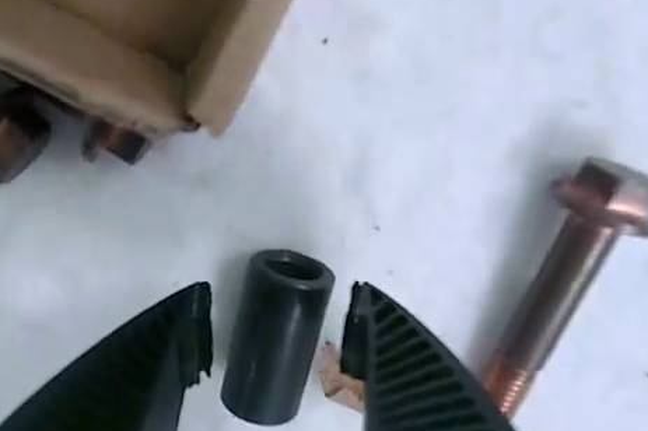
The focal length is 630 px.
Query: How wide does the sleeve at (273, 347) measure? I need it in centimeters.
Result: Something like 1.9 centimeters.
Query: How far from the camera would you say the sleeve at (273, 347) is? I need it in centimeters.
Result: Somewhere near 13.7 centimeters.
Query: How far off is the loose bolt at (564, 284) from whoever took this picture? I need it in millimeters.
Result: The depth is 140 millimeters.
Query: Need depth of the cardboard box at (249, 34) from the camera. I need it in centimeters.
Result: The depth is 9.6 centimeters.
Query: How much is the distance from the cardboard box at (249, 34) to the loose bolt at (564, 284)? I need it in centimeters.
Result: I get 9.3 centimeters.
